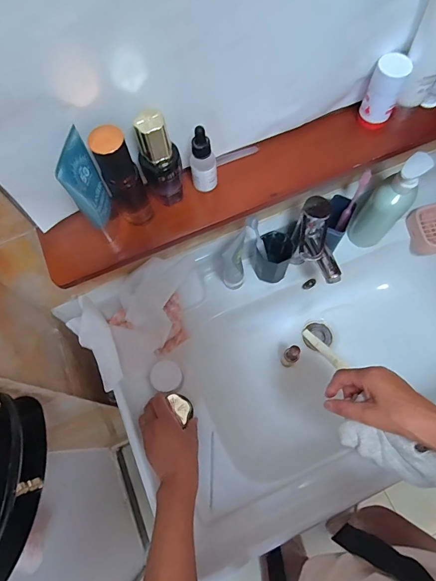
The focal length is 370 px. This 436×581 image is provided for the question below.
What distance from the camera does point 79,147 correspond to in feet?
1.09

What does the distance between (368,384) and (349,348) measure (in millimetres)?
370

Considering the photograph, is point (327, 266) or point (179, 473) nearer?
point (179, 473)

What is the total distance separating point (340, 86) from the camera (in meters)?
0.42

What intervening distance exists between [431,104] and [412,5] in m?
0.15

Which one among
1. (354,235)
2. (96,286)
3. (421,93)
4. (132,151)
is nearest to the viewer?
(132,151)

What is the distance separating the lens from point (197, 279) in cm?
68.0

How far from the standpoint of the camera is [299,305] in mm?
792

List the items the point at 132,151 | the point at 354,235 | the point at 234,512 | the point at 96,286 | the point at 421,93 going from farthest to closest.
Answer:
the point at 354,235
the point at 96,286
the point at 234,512
the point at 421,93
the point at 132,151

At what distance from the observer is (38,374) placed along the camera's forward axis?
50.4 centimetres

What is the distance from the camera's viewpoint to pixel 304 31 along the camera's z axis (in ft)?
1.19

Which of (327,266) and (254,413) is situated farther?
(254,413)

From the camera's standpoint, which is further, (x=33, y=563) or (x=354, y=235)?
(x=354, y=235)

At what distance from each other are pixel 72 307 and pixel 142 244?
28.6cm

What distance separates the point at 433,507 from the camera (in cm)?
118.8

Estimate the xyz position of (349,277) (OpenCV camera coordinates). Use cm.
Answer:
(28.2, -2.8, 79.2)

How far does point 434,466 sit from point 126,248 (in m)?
0.43

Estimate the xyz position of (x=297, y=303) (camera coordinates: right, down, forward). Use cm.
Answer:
(17.1, 2.8, 79.2)

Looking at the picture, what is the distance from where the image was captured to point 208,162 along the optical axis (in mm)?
400

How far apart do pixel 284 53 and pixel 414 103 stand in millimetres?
183

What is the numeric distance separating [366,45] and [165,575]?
22.89 inches

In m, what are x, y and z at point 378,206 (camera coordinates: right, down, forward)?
(0.270, -0.142, 0.622)

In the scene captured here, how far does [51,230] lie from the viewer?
16.70 inches
